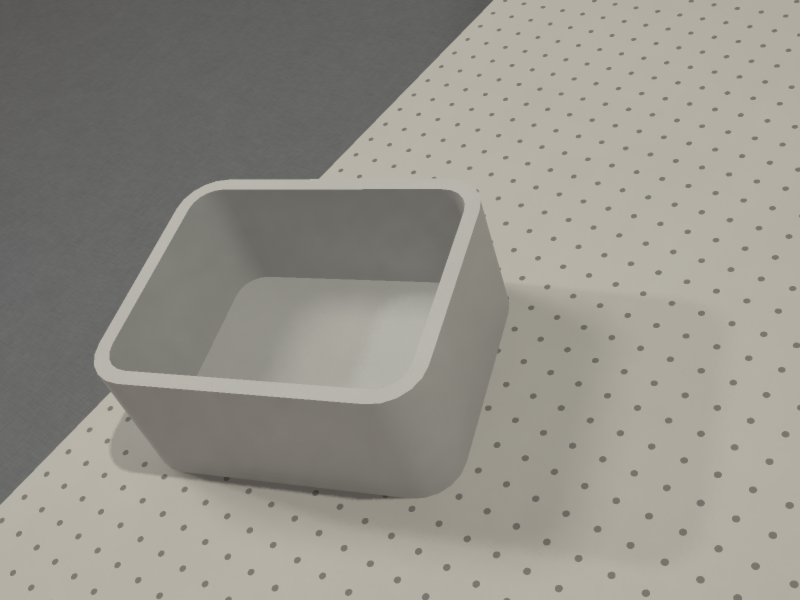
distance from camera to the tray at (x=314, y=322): 13 inches
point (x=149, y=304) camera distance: 12 inches
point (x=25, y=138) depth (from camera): 74 inches
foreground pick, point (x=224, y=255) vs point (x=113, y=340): point (x=113, y=340)
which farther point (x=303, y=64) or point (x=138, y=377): point (x=303, y=64)
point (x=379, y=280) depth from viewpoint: 13 inches
